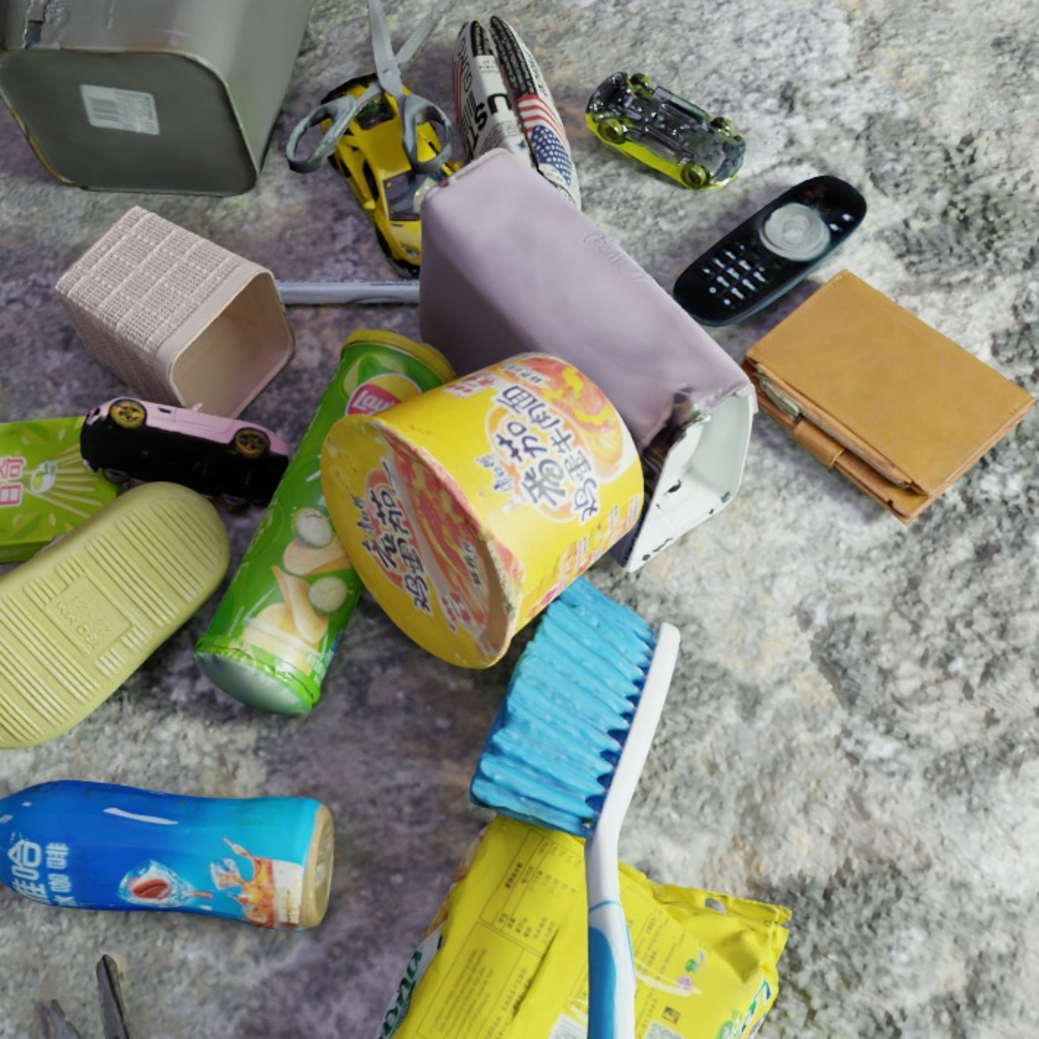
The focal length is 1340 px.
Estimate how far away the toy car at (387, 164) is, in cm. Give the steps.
Edges: (322, 98), (420, 262)
Actual size across the view ≈ 12.3 cm
Apparent size = √((420 - 322)² + (262 - 98)²) = 191 px
Depth = focal length · actual size / apparent size = 1340 · 12.3 / 191 = 86.3 cm
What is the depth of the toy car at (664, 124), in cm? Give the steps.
Edges: (592, 92), (739, 169)
Actual size across the view ≈ 10.6 cm
Apparent size = √((739 - 592)² + (169 - 92)²) = 166 px
Depth = focal length · actual size / apparent size = 1340 · 10.6 / 166 = 85.6 cm
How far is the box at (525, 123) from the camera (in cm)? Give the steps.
Edges: (470, 21), (580, 207)
Actual size across the view ≈ 13.8 cm
Apparent size = √((580 - 470)² + (207 - 21)²) = 216 px
Depth = focal length · actual size / apparent size = 1340 · 13.8 / 216 = 85.6 cm
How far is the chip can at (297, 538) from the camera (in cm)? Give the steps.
Edges: (416, 340), (240, 702)
Actual size across the view ≈ 22.4 cm
Apparent size = √((416 - 240)² + (702 - 340)²) = 403 px
Depth = focal length · actual size / apparent size = 1340 · 22.4 / 403 = 74.5 cm
